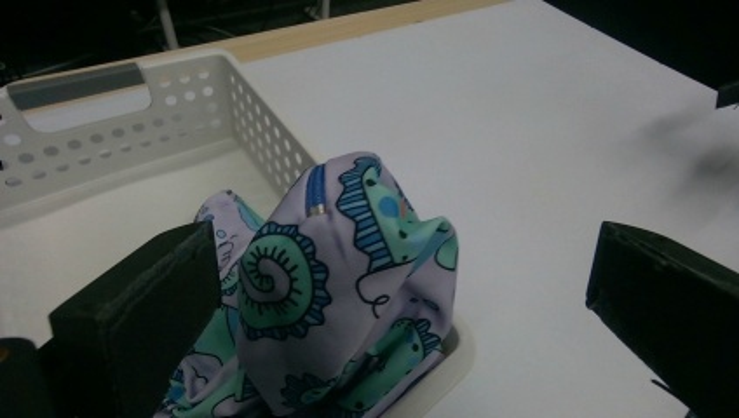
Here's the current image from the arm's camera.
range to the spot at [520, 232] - 33.8cm
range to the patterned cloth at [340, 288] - 10.2cm
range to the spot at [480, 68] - 51.3cm
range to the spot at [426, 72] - 49.0cm
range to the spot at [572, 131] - 44.7cm
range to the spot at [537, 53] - 56.2cm
